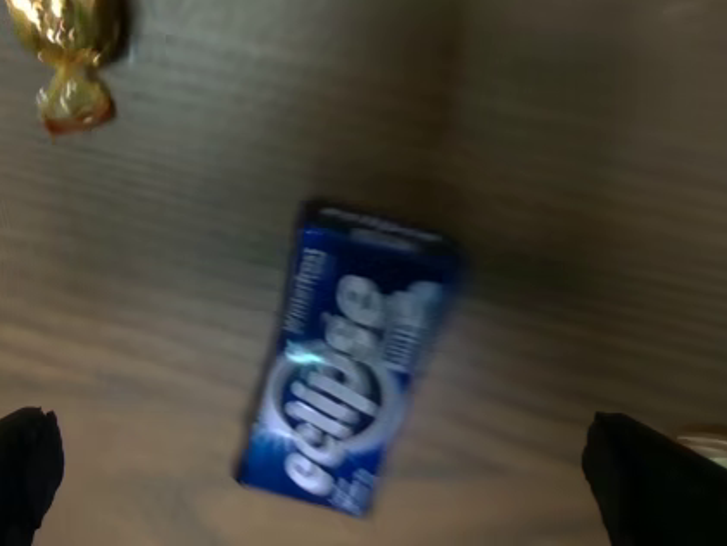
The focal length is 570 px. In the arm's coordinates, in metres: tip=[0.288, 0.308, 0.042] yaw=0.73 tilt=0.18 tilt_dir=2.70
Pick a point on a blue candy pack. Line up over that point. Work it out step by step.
Blue candy pack: at (349, 355)
Going straight down, the gripper lands at: (344, 310)
Error right in the picture ≈ 0.002 m
Error up in the picture ≈ -0.013 m
Picture right, in the arm's axes = (cos(yaw), sin(yaw)) = (cos(0.73), sin(0.73)) = (0.745, 0.667)
Picture up, in the arm's axes = (-sin(yaw), cos(yaw)) = (-0.667, 0.745)
Move = error right × picture right + error up × picture up = 0.002 × (0.745, 0.667) + (-0.013) × (-0.667, 0.745) = (0.010, -0.008) m
New position = tip + move = (0.288, 0.308) + (0.010, -0.008) = (0.298, 0.300) m
Distance to move = √(0.010² + (-0.008)²) = 0.013 m
Already lined up (within 0.02 m)? 0.013 < 0.02, so yes
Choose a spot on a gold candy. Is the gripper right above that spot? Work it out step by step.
Gold candy: at (63, 11)
Going straight down, the gripper lands at: (344, 310)
Error right in the picture ≈ -0.060 m
Error up in the picture ≈ 0.067 m
Picture right, in the arm's axes = (cos(yaw), sin(yaw)) = (cos(0.73), sin(0.73)) = (0.745, 0.667)
Picture up, in the arm's axes = (-sin(yaw), cos(yaw)) = (-0.667, 0.745)
Move = error right × picture right + error up × picture up = -0.060 × (0.745, 0.667) + 0.067 × (-0.667, 0.745) = (-0.089, 0.010) m
New position = tip + move = (0.288, 0.308) + (-0.089, 0.010) = (0.199, 0.318) m
Distance to move = √((-0.089)² + 0.010²) = 0.090 m
Lined up (within 0.02 m)? 0.090 ≥ 0.02, so no
